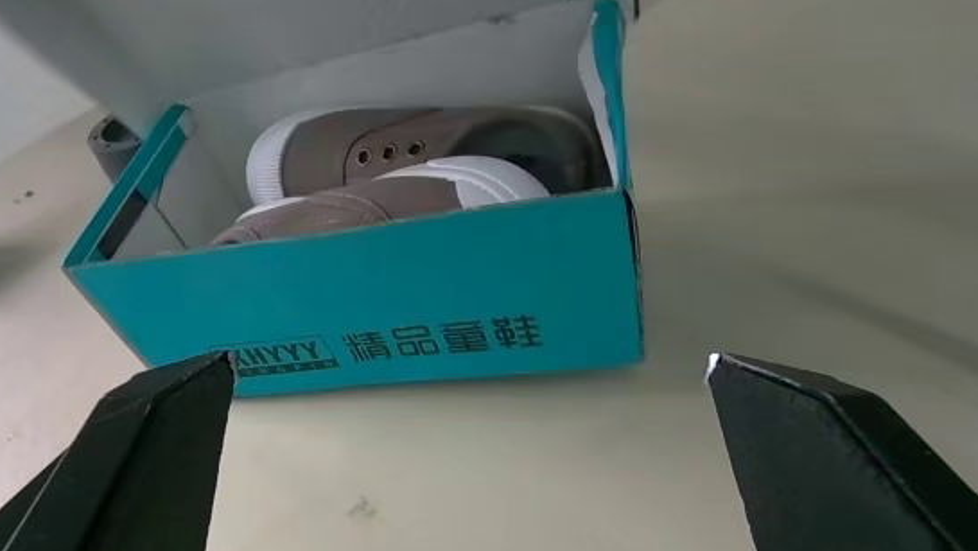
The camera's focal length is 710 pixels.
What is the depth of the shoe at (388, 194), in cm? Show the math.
Real span ~ 12.2 cm
Edge pixels: (237, 220), (526, 172)
Span in the image = sqrt((526 - 237)**2 + (220 - 172)**2) = 293 px
Depth = focal length * real span / span in the image = 710 * 12.2 / 293 = 29.6 cm
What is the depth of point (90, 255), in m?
0.284
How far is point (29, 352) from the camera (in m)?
0.403
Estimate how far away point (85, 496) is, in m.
0.065
